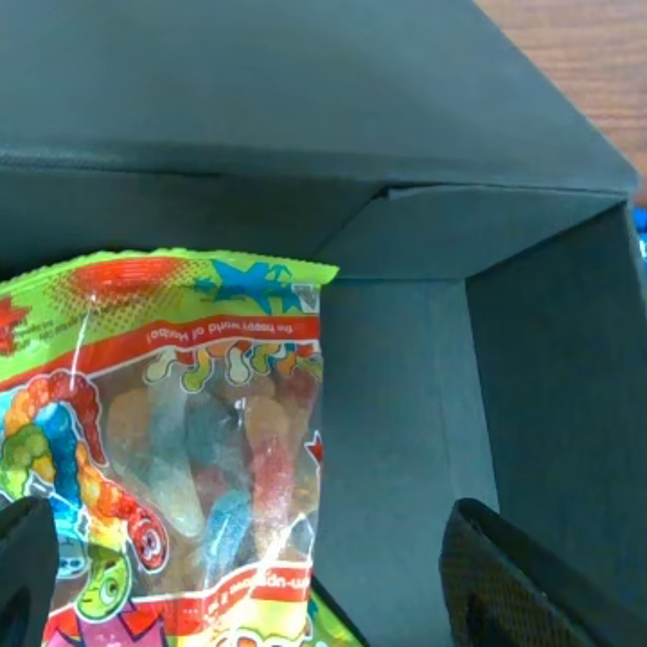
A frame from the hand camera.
The separation between the fingertips and the bag @ [153, 423] measures 0.08 meters.
